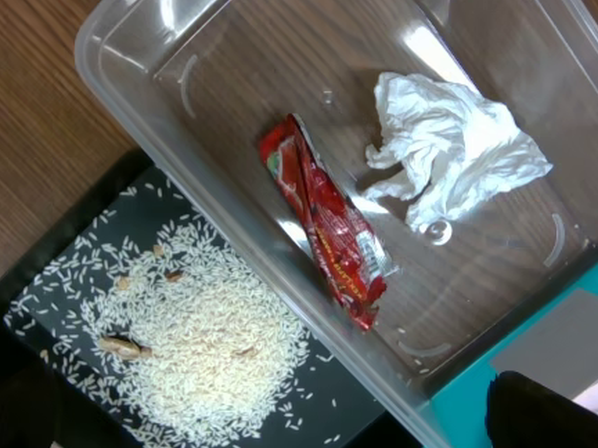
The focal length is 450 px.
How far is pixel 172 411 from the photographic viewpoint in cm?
32.0

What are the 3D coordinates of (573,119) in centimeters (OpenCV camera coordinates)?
(17.3, -6.6, 29.1)

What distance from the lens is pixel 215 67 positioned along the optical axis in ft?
0.920

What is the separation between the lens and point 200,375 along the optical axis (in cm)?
31.6

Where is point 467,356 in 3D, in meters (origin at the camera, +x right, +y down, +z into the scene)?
(0.123, 0.097, 0.335)

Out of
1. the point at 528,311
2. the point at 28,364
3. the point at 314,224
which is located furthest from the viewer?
the point at 528,311

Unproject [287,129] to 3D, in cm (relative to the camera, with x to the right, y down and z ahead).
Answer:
(-0.8, -5.7, 27.2)

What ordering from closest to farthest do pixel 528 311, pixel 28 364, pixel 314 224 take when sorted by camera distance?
pixel 314 224
pixel 28 364
pixel 528 311

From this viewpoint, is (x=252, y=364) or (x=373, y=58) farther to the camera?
(x=252, y=364)

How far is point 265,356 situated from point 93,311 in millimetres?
123

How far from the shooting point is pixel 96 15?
18.3 centimetres

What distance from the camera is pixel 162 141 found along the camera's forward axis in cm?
19.7

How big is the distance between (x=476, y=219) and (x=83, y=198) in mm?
267

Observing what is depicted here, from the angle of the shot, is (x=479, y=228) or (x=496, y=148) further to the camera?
(x=479, y=228)

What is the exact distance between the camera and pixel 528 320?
32.3cm

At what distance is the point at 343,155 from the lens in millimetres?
300

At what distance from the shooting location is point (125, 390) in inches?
12.31

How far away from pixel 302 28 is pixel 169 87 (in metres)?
0.091

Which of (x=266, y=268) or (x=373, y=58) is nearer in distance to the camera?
(x=266, y=268)

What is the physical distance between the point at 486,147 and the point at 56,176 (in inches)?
10.61

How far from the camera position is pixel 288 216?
301 millimetres

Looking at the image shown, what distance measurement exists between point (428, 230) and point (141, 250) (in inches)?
7.67

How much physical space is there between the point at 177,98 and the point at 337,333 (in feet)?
0.570
